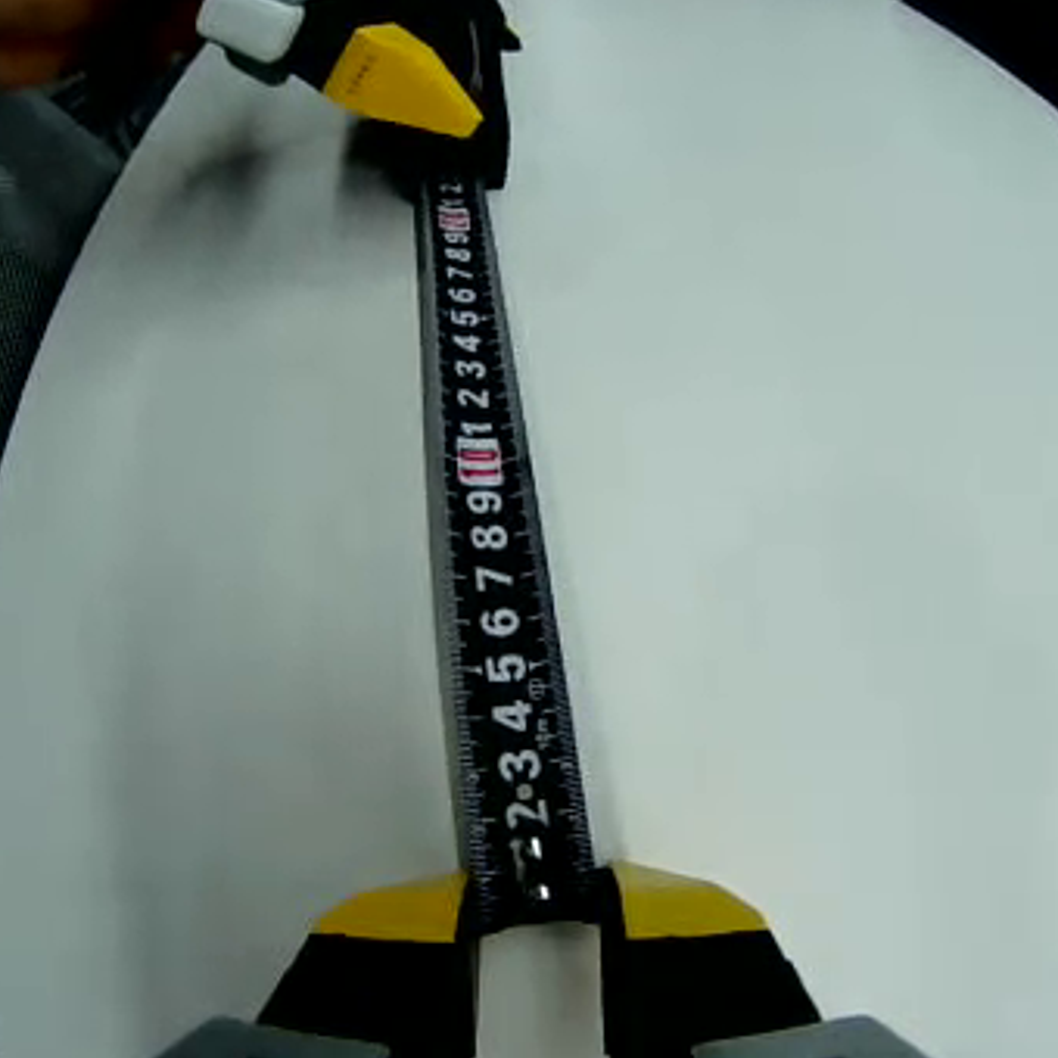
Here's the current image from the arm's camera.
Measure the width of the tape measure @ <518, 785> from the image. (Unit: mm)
around 23mm
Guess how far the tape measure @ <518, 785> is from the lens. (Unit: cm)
around 12cm
